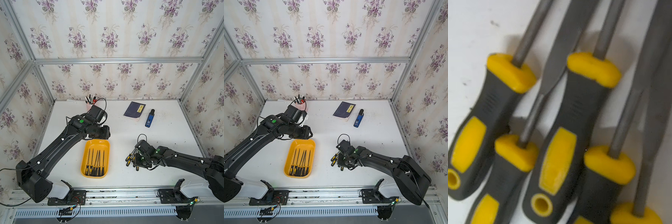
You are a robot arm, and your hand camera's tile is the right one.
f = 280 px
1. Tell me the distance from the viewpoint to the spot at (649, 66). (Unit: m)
0.086 meters.
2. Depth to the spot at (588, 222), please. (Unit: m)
0.094 meters.
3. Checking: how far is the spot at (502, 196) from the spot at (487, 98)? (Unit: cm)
3.5 centimeters.
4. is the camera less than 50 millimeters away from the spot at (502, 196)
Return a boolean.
False
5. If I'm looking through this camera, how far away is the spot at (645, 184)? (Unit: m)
0.092 meters.
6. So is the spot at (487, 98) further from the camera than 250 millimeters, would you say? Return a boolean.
False
